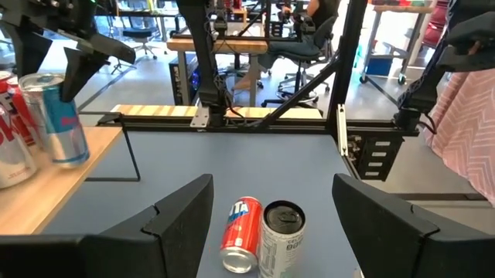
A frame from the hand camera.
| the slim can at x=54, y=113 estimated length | 13.7 cm |
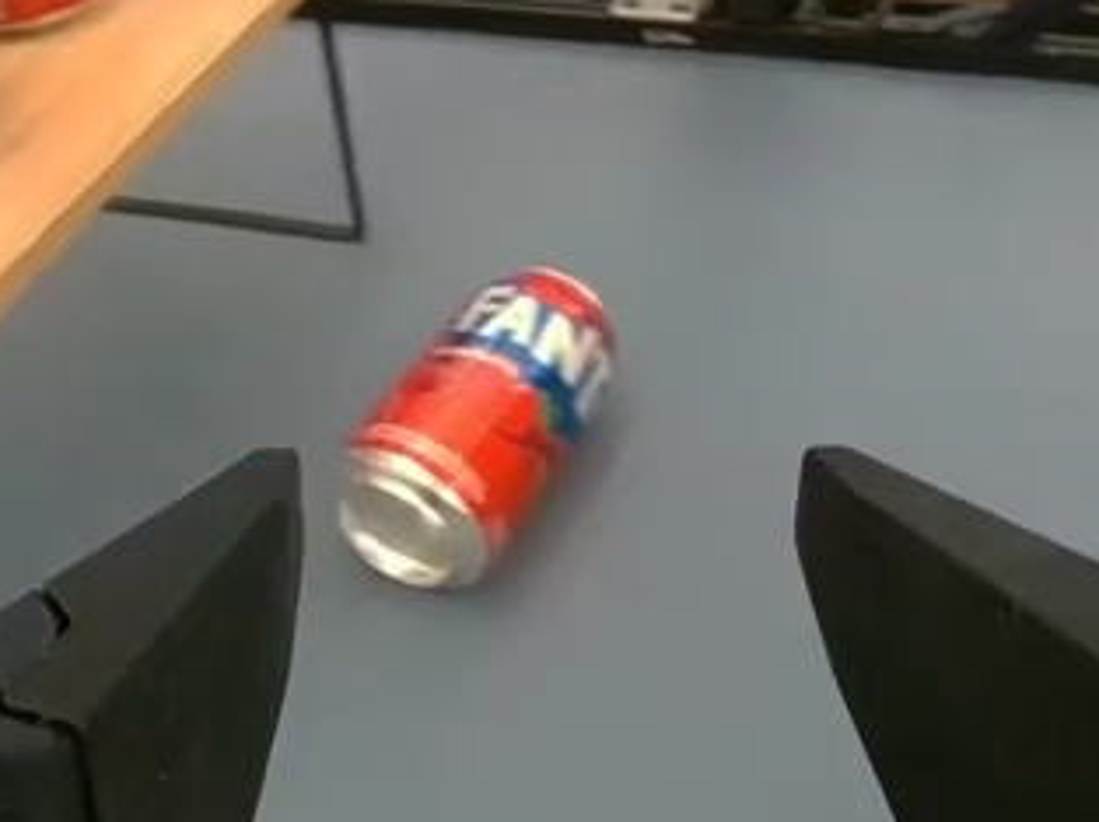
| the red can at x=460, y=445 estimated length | 13.1 cm |
